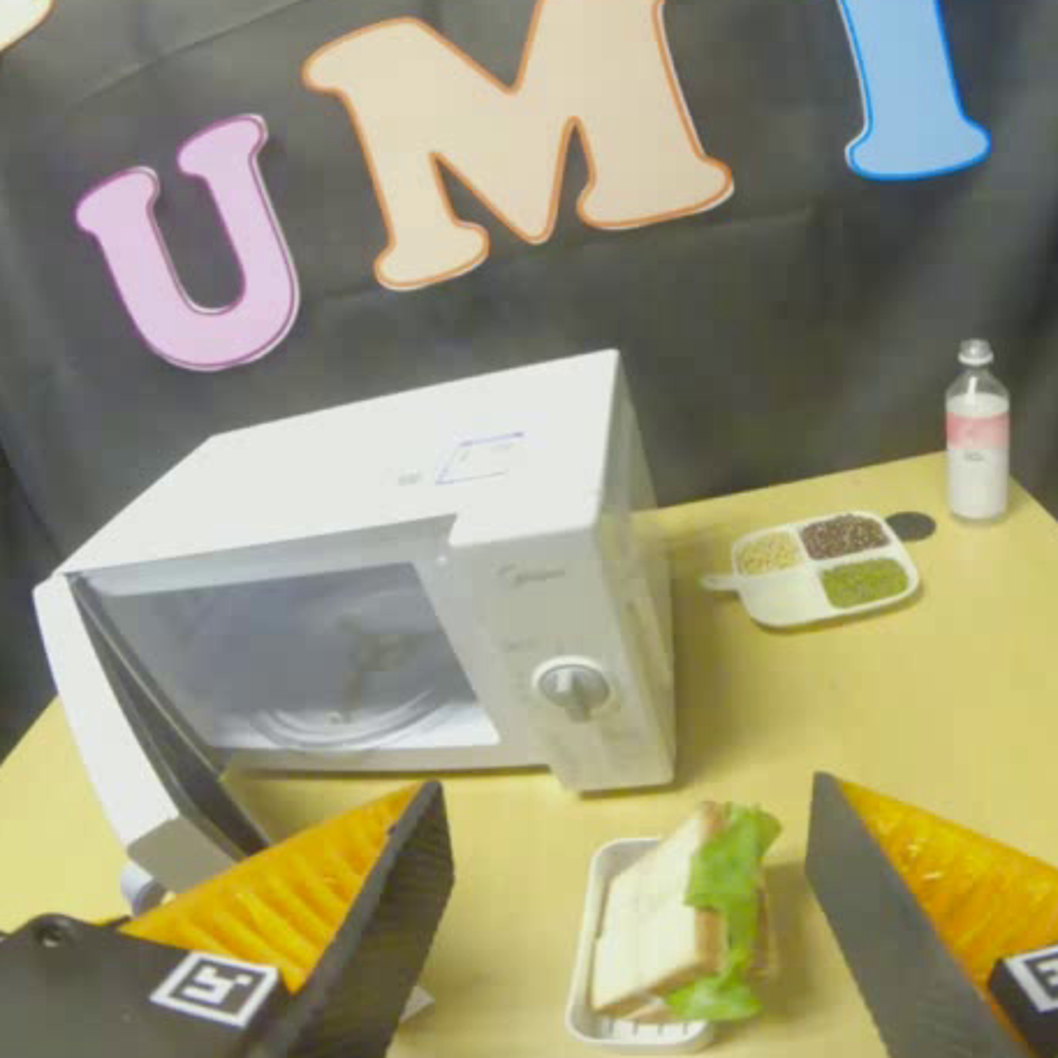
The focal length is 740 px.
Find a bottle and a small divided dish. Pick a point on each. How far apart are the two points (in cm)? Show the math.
Bottle: at (975, 394), depth ≈ 60.2 cm
Small divided dish: at (820, 568), depth ≈ 65.3 cm
Gap across the image ≈ 22.4 cm
Depth gap = 65.3 - 60.2 = 5.1 cm
Total distance = √(gap across the image² + depth gap²) = √(22.4² + 5.1²) = 23.0 cm
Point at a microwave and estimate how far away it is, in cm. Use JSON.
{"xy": [369, 603], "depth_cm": 70.6}
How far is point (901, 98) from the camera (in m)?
0.581
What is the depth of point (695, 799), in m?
0.460
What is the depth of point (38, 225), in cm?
64.5
